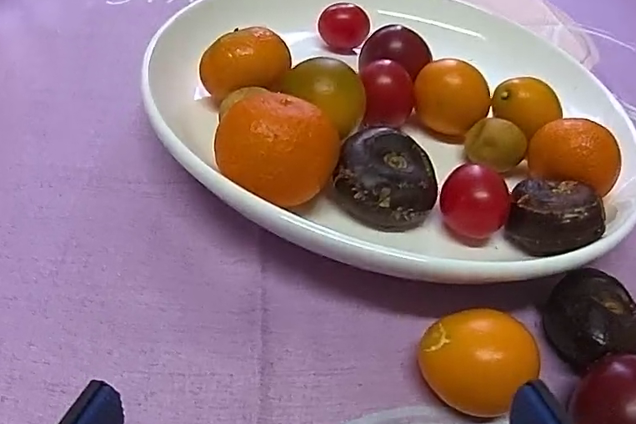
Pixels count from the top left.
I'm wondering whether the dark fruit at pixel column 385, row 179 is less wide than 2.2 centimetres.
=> No.
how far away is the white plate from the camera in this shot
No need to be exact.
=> Its depth is about 31 centimetres.
